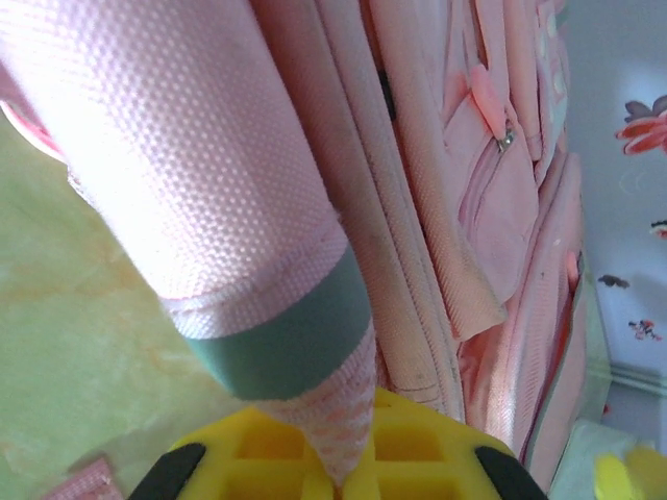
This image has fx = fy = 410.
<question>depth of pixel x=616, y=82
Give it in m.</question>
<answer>The depth is 0.417 meters.</answer>
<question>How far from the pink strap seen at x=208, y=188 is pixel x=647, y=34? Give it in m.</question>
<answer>Straight line: 0.483 meters.</answer>
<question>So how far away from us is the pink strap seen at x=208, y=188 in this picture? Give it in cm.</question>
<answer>Its depth is about 5.0 centimeters.</answer>
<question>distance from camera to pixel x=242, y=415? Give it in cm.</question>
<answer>I'd say 7.4 centimeters.</answer>
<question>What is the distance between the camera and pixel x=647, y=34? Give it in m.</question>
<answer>It's about 0.374 meters away.</answer>
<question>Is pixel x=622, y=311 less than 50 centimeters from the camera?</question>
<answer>no</answer>
